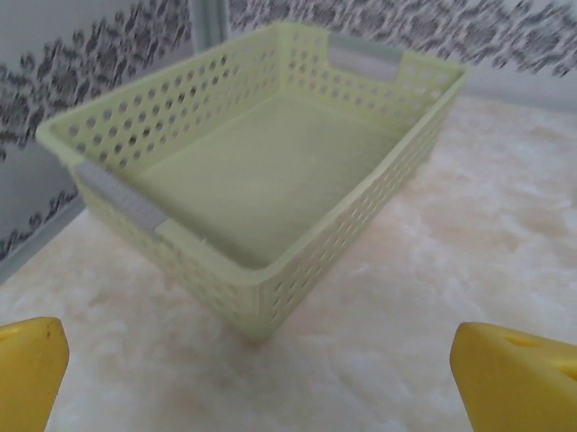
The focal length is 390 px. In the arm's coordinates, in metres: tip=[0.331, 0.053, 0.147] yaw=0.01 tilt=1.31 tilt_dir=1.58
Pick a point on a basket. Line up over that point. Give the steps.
Basket: pixel (240, 163)
Going straight down, the gripper lands: below the picture
Error right in the picture ≈ -0.016 m
Error up in the picture ≈ 0.249 m
Picture right, in the arm's axes = (cos(yaw), sin(yaw)) = (cos(0.01), sin(0.01)) = (1.000, 0.010)
Picture up, in the arm's axes = (-sin(yaw), cos(yaw)) = (-0.010, 1.000)
Move = error right × picture right + error up × picture up = -0.016 × (1.000, 0.010) + 0.249 × (-0.010, 1.000) = (-0.018, 0.249) m
New position = tip + move = (0.331, 0.053) + (-0.018, 0.249) = (0.313, 0.302) m
Length of the move = √((-0.018)² + 0.249²) = 0.250 m
Already lined up (within 0.02 m)? 0.250 ≥ 0.02, so no
